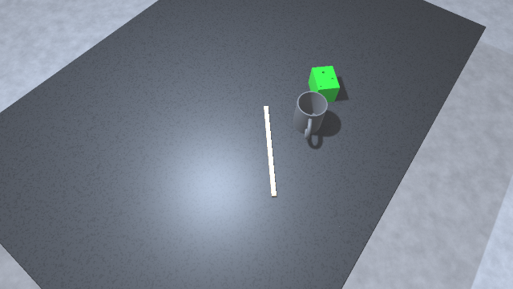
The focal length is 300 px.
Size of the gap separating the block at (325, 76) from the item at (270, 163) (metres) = 0.126
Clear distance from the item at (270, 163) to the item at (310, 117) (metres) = 0.061
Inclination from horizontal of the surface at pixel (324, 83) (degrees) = 0
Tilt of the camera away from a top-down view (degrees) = 28
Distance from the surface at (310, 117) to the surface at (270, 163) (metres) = 0.143
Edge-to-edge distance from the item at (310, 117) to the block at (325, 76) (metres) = 0.028
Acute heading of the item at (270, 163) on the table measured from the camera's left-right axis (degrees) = 87
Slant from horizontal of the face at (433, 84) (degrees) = 0
